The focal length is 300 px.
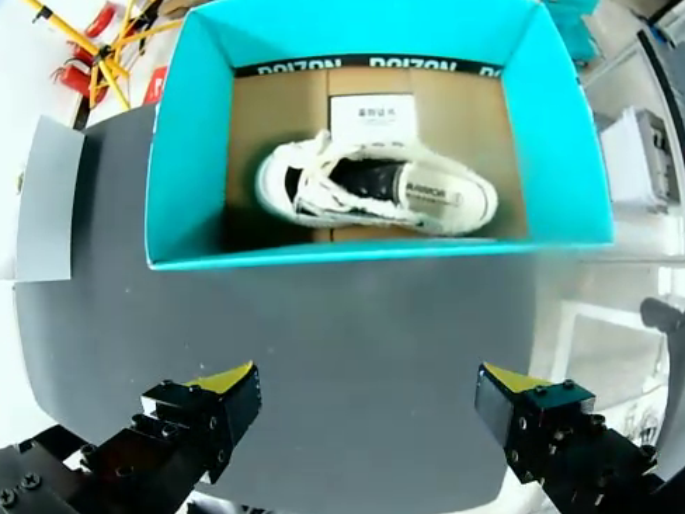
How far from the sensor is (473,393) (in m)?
0.33

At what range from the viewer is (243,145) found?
35.8 cm

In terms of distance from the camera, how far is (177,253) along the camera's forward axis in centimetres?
25.1

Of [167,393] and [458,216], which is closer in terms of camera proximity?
[167,393]

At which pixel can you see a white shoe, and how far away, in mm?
(376, 187), 267 mm

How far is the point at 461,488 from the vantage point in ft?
1.09

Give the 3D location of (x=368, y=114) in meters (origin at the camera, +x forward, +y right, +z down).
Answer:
(0.347, 0.030, -0.182)

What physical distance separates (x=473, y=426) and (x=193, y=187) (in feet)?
1.51

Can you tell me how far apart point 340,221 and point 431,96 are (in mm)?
217

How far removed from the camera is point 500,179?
1.076ft

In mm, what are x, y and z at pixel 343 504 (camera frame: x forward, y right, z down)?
(346, -10, 387)

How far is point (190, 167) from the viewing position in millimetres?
273

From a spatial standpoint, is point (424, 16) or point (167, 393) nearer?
point (167, 393)

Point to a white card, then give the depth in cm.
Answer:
(374, 114), 34.6 cm

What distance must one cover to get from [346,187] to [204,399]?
0.785ft

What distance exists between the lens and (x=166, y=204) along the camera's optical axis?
0.23m

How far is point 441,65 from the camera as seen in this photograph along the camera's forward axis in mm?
324

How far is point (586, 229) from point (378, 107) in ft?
0.93

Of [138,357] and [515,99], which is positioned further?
[138,357]
